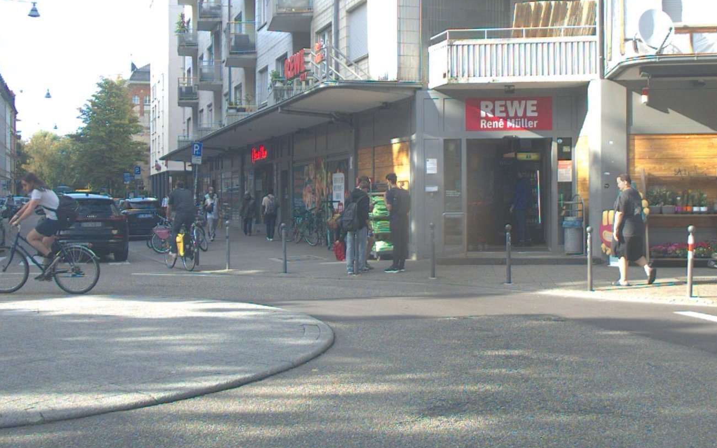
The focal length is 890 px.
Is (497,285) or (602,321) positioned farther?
(497,285)

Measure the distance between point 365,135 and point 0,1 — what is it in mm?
19048

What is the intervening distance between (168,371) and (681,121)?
43.4 ft

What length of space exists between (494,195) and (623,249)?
24.4ft

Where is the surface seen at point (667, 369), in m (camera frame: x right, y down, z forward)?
(2.58, 1.16, 7.55)

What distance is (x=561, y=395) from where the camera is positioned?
6656 millimetres

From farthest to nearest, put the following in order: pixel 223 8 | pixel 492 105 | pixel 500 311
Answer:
pixel 223 8 > pixel 492 105 > pixel 500 311

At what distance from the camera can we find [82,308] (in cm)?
1081

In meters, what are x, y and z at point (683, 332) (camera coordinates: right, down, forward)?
(3.46, 1.10, 9.62)

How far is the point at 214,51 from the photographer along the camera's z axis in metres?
42.7

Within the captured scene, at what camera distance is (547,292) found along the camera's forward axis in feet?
45.4

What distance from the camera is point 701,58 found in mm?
15400

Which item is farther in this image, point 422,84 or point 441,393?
point 422,84

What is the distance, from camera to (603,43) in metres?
17.7

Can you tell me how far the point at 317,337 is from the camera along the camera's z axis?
8.80 metres

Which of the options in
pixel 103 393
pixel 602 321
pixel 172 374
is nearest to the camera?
pixel 103 393

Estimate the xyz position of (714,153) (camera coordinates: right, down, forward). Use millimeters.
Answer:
(6899, -1306, 17363)

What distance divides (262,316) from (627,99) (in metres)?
10.2

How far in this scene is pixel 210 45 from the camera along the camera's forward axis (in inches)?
1743

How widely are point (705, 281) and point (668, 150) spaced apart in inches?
148

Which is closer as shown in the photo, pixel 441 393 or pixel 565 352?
pixel 441 393

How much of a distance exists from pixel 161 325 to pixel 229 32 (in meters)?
30.1

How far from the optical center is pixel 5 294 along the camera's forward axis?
529 inches
